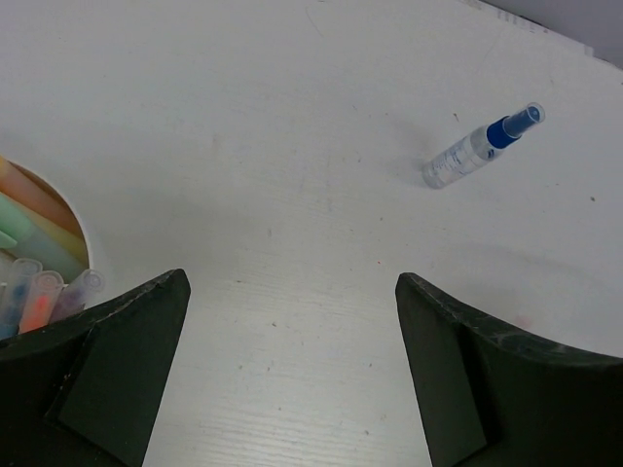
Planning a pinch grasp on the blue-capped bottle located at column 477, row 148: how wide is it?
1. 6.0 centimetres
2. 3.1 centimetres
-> 2. 3.1 centimetres
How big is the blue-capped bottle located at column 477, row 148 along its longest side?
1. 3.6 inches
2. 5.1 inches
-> 2. 5.1 inches
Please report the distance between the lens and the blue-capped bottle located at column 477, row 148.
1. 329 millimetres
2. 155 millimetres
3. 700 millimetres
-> 1. 329 millimetres
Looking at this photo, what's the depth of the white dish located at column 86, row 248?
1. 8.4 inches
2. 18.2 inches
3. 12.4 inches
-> 1. 8.4 inches
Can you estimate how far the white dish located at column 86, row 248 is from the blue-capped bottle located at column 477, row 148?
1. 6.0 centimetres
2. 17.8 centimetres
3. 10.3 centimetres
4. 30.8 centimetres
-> 4. 30.8 centimetres
